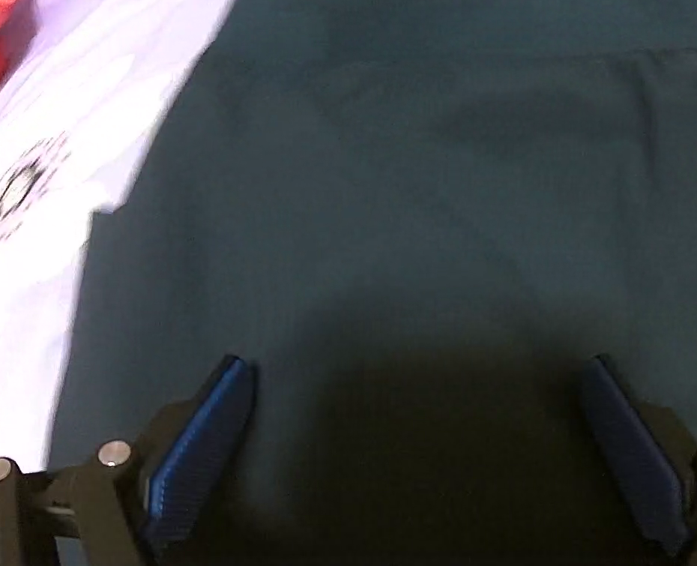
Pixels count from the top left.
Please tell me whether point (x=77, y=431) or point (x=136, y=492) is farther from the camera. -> Point (x=77, y=431)
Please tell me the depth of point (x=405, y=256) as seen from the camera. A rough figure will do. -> Around 13 centimeters
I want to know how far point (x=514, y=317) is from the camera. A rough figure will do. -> Around 12 centimeters
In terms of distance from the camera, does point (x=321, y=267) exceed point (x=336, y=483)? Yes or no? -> Yes
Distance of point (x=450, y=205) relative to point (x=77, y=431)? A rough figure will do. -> Around 15 centimeters
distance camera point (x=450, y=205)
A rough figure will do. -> Around 14 centimeters
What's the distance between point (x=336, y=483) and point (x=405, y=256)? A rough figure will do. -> Around 7 centimeters
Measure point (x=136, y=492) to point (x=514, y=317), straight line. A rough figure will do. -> Around 10 centimeters
